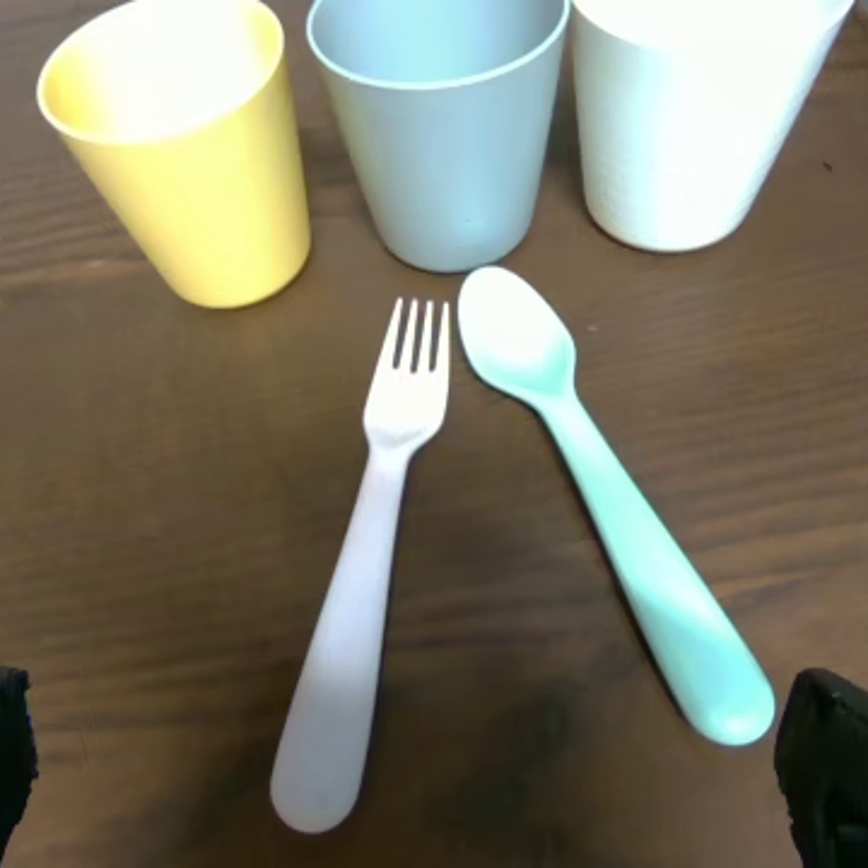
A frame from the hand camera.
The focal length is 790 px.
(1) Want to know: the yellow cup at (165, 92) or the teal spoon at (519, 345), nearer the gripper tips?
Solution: teal spoon
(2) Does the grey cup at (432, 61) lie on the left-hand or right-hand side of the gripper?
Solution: right
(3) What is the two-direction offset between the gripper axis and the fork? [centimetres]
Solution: 1.8 left, 8.5 down
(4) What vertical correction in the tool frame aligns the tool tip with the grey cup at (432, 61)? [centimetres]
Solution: 7.0 up
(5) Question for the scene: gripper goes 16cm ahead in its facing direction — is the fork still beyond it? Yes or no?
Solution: no
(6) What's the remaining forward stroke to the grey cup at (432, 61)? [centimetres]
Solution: 23.2
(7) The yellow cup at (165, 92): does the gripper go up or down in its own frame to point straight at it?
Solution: up
